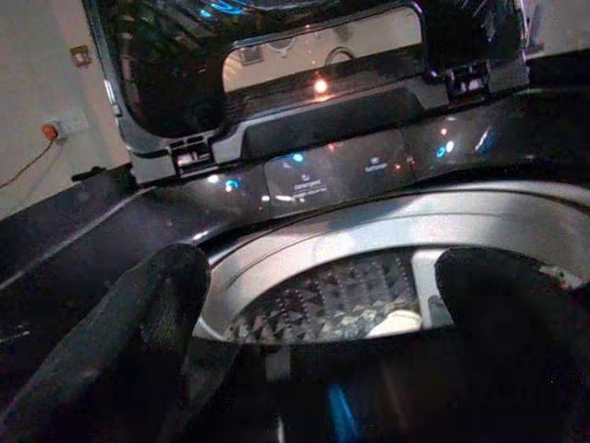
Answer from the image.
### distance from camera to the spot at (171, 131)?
40.8 cm

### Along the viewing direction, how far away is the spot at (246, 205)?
44.3 cm

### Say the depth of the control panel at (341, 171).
44.8 cm

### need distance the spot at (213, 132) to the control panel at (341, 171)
15.4 cm

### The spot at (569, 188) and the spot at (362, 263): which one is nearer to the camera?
the spot at (569, 188)

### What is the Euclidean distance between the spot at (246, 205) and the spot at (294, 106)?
12.6 cm

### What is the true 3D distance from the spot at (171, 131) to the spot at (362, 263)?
31.1 cm

